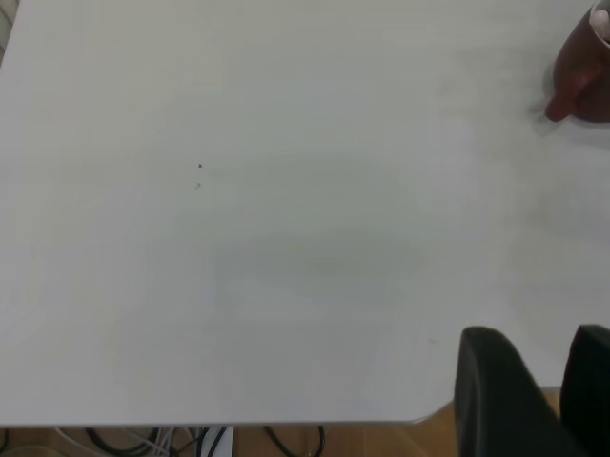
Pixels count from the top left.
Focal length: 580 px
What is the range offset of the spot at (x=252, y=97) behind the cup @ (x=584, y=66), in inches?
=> 3.3 inches
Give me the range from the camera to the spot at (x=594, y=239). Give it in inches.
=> 19.9 inches
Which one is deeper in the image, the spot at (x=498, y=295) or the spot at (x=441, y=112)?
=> the spot at (x=441, y=112)
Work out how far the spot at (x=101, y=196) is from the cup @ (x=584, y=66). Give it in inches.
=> 17.2 inches
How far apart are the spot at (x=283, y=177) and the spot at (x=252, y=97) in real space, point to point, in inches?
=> 3.9 inches
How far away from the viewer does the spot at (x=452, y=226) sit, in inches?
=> 20.2 inches
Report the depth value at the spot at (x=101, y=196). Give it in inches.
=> 21.2 inches
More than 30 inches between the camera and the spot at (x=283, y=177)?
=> no
